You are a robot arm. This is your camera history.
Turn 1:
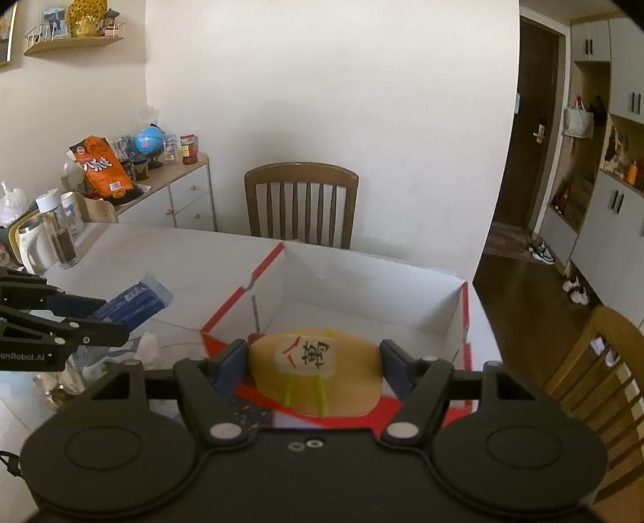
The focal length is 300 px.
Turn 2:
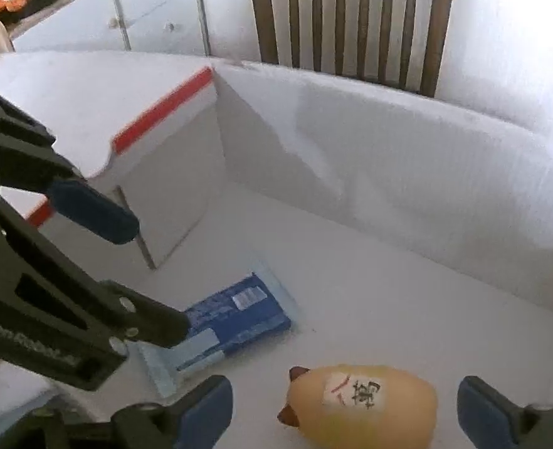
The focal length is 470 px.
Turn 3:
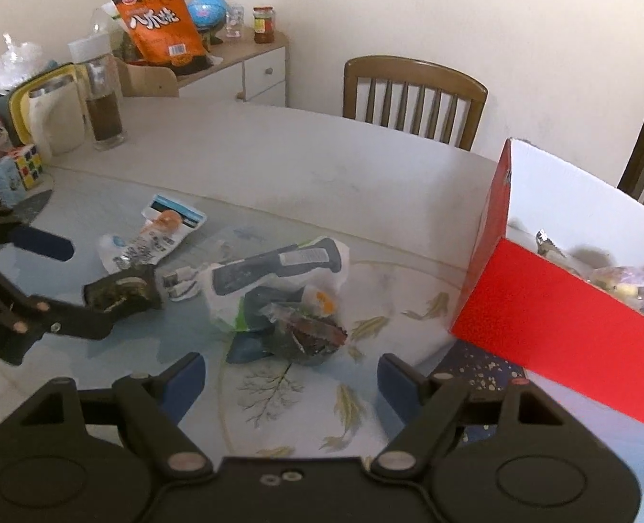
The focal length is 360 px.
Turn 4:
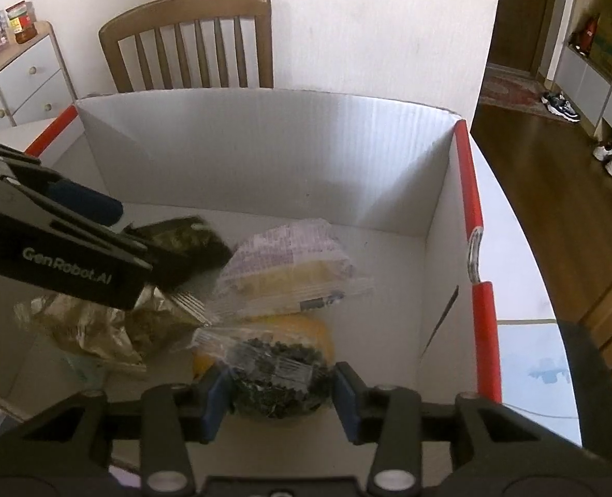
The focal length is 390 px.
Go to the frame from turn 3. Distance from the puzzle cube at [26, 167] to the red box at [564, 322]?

65.8 cm

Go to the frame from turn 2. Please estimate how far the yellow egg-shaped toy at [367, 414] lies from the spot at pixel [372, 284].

11.2 cm

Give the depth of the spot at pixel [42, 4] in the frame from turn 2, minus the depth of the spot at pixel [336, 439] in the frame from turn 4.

55.1 cm

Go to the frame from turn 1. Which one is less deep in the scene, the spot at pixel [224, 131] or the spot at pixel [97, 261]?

the spot at pixel [97, 261]

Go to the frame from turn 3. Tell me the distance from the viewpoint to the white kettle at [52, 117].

40.7 cm

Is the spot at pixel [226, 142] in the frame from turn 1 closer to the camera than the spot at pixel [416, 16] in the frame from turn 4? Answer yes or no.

no

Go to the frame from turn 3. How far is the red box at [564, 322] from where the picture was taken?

20.9 cm

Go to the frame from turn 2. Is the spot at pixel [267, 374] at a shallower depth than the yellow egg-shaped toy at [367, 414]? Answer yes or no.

no

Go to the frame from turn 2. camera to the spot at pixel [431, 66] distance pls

94.3 cm

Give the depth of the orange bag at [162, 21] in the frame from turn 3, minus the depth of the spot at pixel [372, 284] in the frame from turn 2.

27.2 cm

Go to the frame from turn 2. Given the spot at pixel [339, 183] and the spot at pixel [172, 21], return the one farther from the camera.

the spot at pixel [172, 21]

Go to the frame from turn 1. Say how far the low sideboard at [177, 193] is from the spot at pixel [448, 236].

109.3 cm

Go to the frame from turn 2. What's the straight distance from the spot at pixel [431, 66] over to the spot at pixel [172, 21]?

63.9 cm

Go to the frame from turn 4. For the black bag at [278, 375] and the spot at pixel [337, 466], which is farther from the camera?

the spot at pixel [337, 466]

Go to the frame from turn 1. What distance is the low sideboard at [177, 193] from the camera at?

101.4 cm

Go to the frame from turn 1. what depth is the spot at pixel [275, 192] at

114.8 cm

